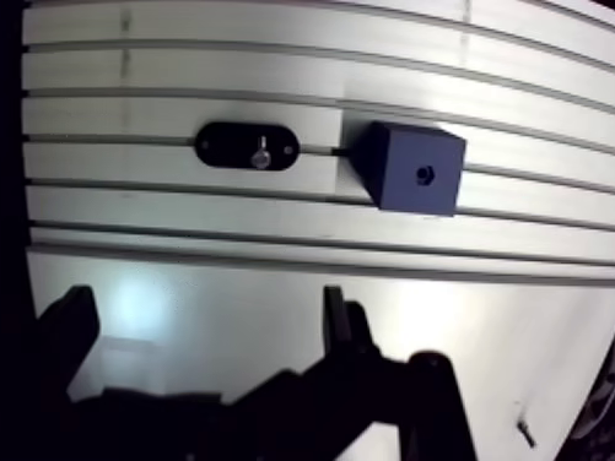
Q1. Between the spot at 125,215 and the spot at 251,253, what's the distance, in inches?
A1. 5.7 in

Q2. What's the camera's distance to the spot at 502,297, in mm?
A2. 540 mm

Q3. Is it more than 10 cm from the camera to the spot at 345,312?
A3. Yes

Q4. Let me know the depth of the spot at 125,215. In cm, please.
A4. 48.3 cm

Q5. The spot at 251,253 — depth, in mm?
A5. 509 mm

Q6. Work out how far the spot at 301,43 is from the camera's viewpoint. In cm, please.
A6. 43.7 cm

